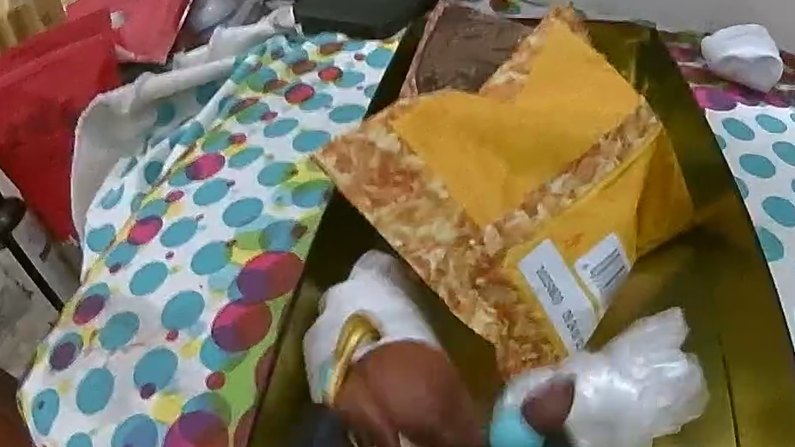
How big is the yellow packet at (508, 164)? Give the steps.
True size: about 8.8 cm
Opposite edges: (448, 90), (613, 294)
Size in the image = sqrt((613 - 448)^2 + (294 - 90)^2) = 262 px
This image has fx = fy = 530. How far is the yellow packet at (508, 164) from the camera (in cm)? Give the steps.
Depth = focal length * true size / size in the image = 530 * 8.8 / 262 = 17.8 cm
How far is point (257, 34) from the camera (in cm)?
40.8
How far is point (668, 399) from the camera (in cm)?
14.4
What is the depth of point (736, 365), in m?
0.173
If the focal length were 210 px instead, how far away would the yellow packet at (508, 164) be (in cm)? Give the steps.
Depth = focal length * true size / size in the image = 210 * 8.8 / 262 = 7.1 cm
